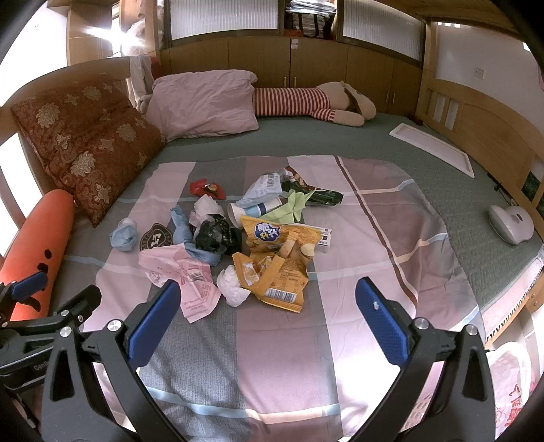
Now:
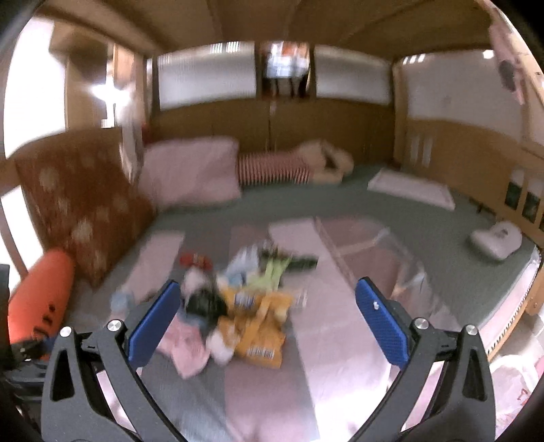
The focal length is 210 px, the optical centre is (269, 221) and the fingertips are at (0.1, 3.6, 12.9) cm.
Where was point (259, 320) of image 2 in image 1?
[282, 257]
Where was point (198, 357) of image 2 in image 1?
[208, 296]
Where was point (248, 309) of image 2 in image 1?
[272, 240]
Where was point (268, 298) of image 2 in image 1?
[297, 228]
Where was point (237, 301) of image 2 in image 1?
[259, 229]
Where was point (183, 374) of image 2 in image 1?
[189, 317]
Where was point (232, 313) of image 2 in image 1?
[252, 245]
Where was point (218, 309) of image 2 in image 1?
[233, 241]
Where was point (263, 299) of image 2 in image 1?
[291, 229]
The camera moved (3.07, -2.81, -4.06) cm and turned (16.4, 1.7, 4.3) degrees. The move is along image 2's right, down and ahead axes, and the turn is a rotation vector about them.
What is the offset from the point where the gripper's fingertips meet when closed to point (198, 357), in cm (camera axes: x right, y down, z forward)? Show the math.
Match in image 1: (208, 296)
Lens distortion: too large to triangulate
Depth ≈ 26.0 cm
Right of the camera ≈ -10.9 cm
Down from the camera ≈ 21.0 cm
Offset = (right, down, depth) − fingertips = (-10.9, 21.0, 26.0) − (0.1, 3.6, 12.9) = (-11.0, 17.4, 13.1) cm
Between the fingers? no
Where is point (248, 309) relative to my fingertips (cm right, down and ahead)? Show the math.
Match in image 1: (272, 240)
Lens distortion: small
Corrected for the turn = (272, 240) rotated by (-16.4, -1.7, -4.3) degrees = (270, 304)
Shift in x = 270 − 248 = 22 px
Pixels from centre = 270 − 269 = 1 px
Depth = (focal length × move right − pixels from centre × move ahead) ÷ shift = (210 × 3.07 − 1 × (-4.06)) ÷ 22 = (644.7 − (-4.06)) ÷ 22 = 648.76 ÷ 22 = 29.5 cm
Right of the camera ≈ -3.2 cm
Down from the camera ≈ 13.4 cm
Offset = (right, down, depth) − fingertips = (-3.2, 13.4, 29.5) − (0.1, 3.6, 12.9) = (-3.3, 9.8, 16.6) cm
Between the fingers? no
